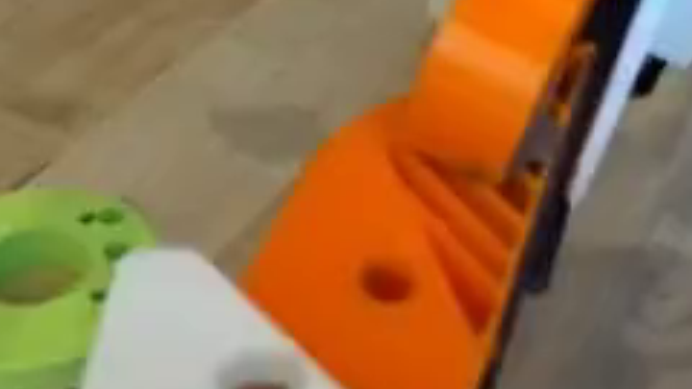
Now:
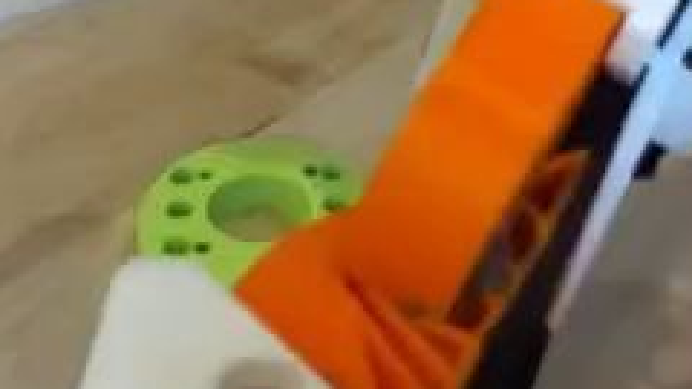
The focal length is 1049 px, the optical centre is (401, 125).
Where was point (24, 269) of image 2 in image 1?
out of view
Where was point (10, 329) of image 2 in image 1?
out of view
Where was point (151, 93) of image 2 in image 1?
out of view
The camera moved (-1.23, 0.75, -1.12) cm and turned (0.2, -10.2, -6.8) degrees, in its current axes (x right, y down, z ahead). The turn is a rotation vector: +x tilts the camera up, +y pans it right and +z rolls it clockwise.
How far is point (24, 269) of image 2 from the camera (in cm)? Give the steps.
Same point in image 1: out of view, so can't triangulate
Depth by eye ≈ 38.5 cm
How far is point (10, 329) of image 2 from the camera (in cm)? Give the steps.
Same point in image 1: out of view, so can't triangulate
Depth by eye ≈ 36.3 cm
